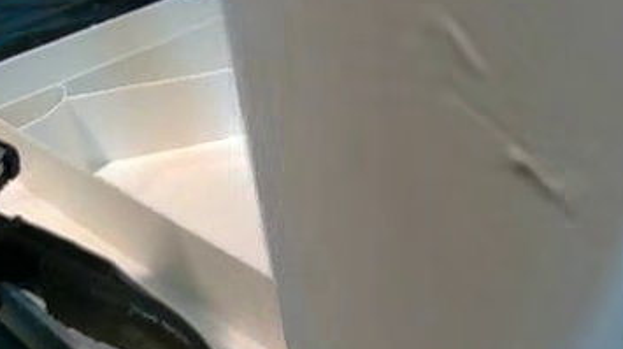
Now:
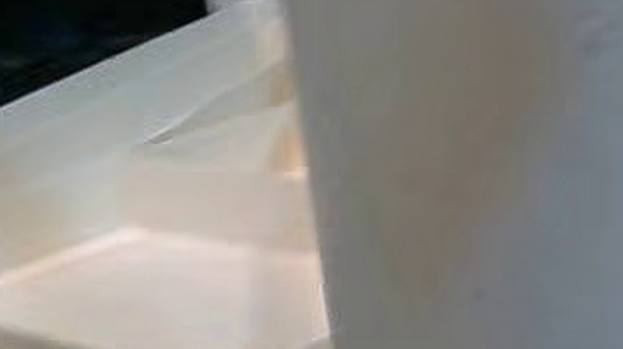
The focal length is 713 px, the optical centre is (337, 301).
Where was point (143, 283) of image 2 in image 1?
hidden
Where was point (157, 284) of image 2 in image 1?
hidden
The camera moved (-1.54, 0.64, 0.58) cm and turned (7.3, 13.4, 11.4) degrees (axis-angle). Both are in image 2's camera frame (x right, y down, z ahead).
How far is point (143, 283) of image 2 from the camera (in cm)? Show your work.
Match in image 1: hidden, so can't triangulate
Depth by eye ≈ 32.8 cm
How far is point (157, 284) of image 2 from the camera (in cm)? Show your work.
Match in image 1: hidden, so can't triangulate
Depth by eye ≈ 32.7 cm
